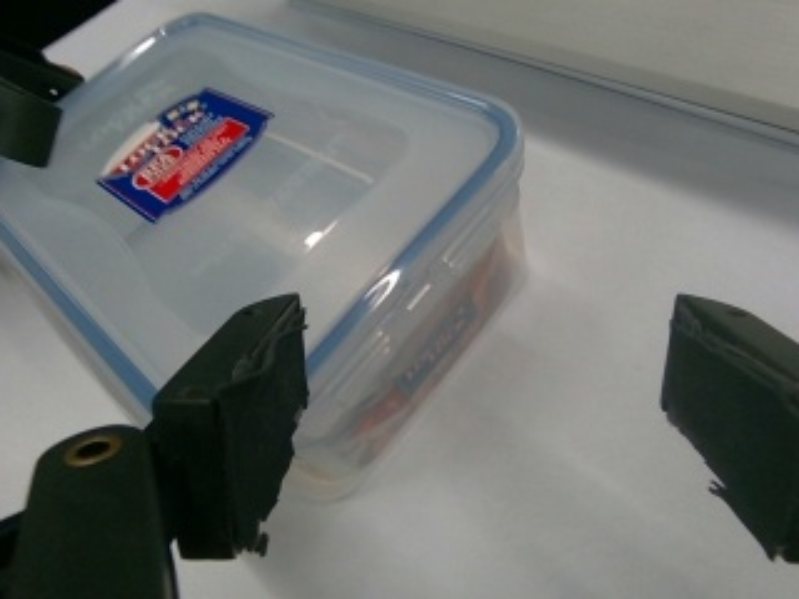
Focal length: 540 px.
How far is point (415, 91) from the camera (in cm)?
16.8
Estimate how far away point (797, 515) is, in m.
0.067
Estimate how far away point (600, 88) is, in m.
0.249
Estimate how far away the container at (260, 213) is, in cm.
16.2
